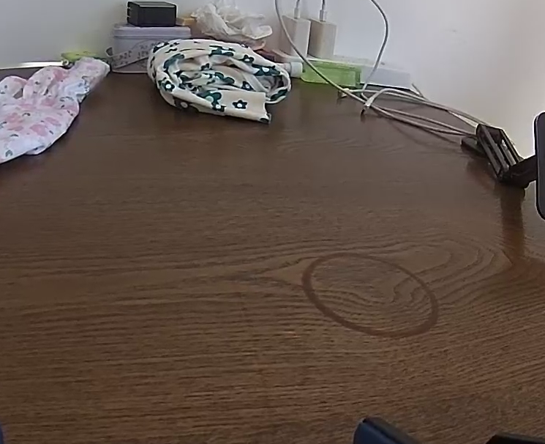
Which is the closer of the two, the point at (25, 113) or the point at (334, 250)?

the point at (334, 250)

Please report the distance between the lens and the point at (358, 135). (Unit: cm)

approximately 56.1 cm

Find the distance between the point at (468, 24) and the camera. (Unit: cm)

approximately 88.7 cm

Q: distance between the point at (468, 24) and the point at (350, 6)? (Unit: cm)

approximately 23.3 cm

